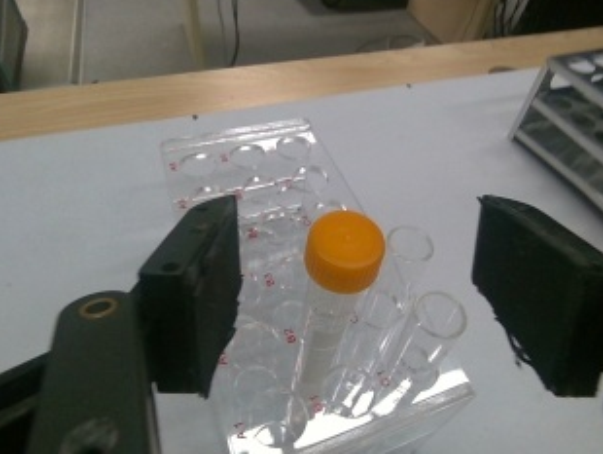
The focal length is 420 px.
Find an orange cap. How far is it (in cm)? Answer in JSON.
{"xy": [345, 240], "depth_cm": 11.1}
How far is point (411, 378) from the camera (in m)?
0.140
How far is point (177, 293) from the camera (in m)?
0.070
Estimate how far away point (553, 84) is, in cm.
32.3
